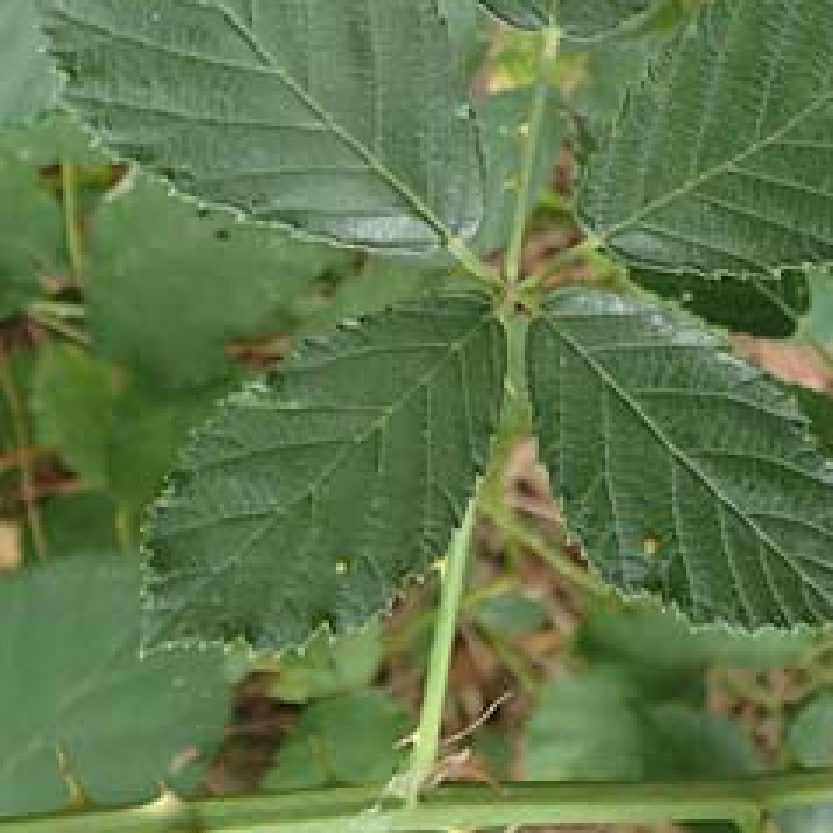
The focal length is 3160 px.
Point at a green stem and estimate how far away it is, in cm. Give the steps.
Location: (439, 666)
Opposite edges: (411, 803), (470, 505)
Span in the image = √((470 − 411)² + (803 − 505)²) = 304 px
Actual span ≈ 4.8 cm
Depth = focal length × actual span / span in the image = 3160 × 4.8 / 304 = 49.9 cm
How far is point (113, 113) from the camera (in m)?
0.467
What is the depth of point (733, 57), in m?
0.471
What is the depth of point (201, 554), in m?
0.454
